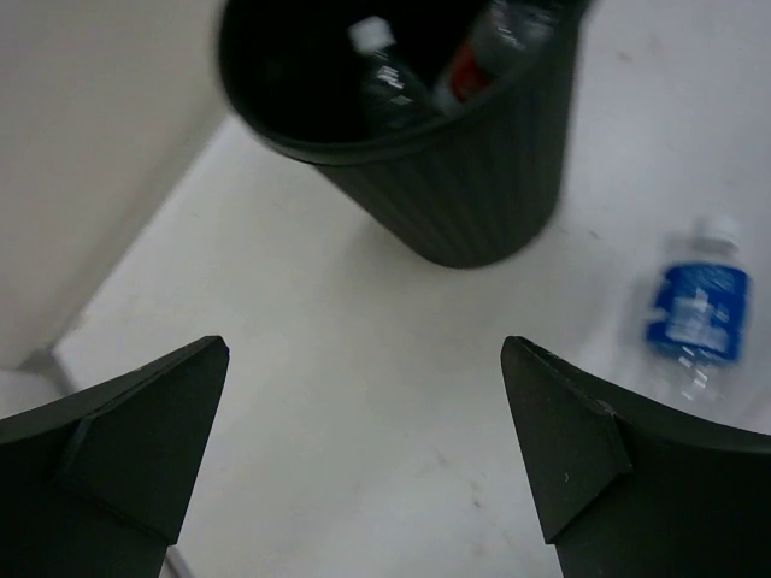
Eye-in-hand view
Say the depth of the blue label located at (700, 304).
34.4 cm
With respect to the gripper, is the blue label located at (700, 304) located on the left or on the right?
right
What's the camera depth reading for the white cap located at (370, 35)?
38.7 cm
From the jaws, how far left or right is the white cap located at (370, 35)?
0.8 cm to the left
